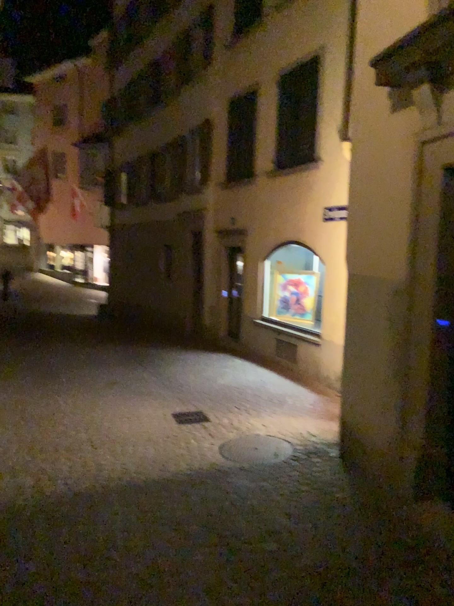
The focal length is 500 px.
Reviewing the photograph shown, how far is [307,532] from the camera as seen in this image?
3225 millimetres

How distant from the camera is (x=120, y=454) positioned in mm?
4500

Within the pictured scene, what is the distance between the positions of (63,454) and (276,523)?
2.08 metres

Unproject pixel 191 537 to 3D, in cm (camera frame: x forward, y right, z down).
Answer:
(313, -22, 150)

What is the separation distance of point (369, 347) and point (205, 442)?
1.85 meters

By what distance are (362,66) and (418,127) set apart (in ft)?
3.86

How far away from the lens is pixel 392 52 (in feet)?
11.1

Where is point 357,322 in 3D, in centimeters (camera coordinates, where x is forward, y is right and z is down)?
(430, 112, 22)

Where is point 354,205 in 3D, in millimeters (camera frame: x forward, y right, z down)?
(4348, 1114, -782)

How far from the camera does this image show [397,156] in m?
3.72

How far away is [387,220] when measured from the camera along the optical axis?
384 centimetres

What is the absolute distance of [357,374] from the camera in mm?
4285

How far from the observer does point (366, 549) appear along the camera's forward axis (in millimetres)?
3033

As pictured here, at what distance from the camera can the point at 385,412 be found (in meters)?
3.85

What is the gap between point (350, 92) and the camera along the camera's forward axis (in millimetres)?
4504

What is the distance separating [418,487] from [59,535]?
2.42 m

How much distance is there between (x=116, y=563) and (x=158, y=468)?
54.9 inches

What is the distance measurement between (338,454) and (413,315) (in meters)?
1.68
